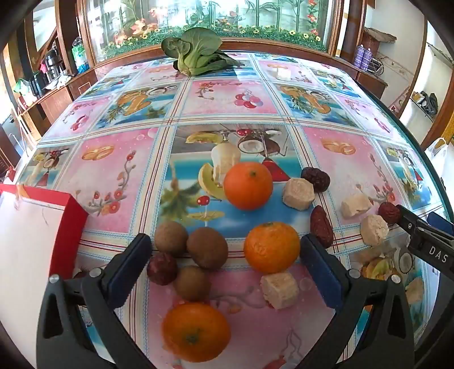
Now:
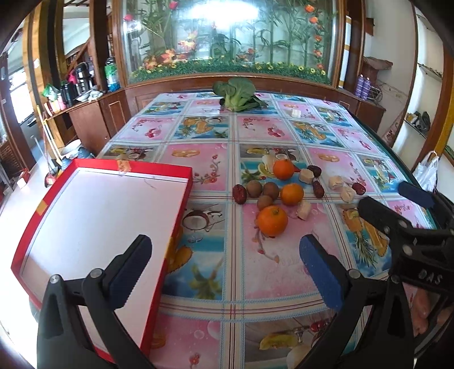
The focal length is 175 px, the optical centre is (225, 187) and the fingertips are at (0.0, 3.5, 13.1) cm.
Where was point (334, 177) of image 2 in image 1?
[354, 196]
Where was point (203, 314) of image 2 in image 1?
out of view
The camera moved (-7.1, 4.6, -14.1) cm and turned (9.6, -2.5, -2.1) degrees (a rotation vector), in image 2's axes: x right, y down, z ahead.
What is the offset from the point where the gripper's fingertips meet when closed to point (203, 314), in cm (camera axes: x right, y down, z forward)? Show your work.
In image 1: out of view, so can't triangulate
Estimated depth ≈ 13.2 cm
Right of the camera ≈ -2.1 cm
Down from the camera ≈ 12.1 cm
Offset = (right, down, depth) - fingertips = (-2.1, 12.1, 13.2) - (0.0, 3.5, 13.1) = (-2.1, 8.6, 0.1) cm
Is that point where the fingertips would close? no
